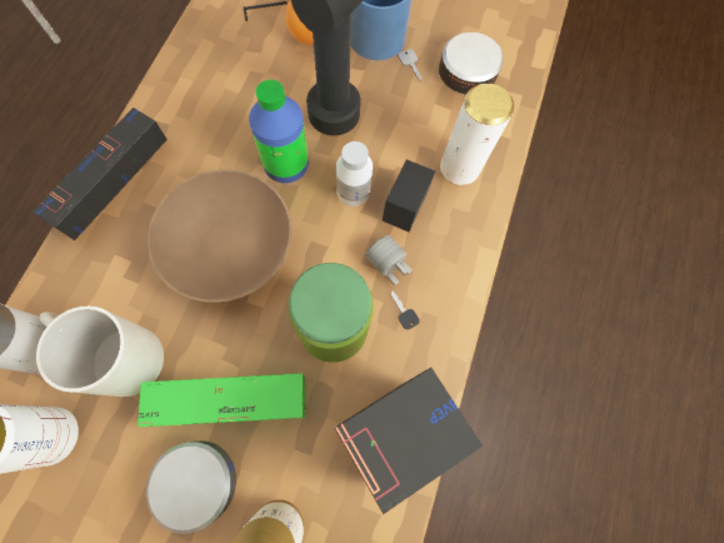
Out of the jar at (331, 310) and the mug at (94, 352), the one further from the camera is the mug.
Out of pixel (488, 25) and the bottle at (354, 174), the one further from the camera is pixel (488, 25).
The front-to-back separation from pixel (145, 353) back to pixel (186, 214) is 8.7 cm.
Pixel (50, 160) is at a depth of 162.8 cm.
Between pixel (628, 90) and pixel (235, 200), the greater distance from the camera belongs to pixel (628, 90).
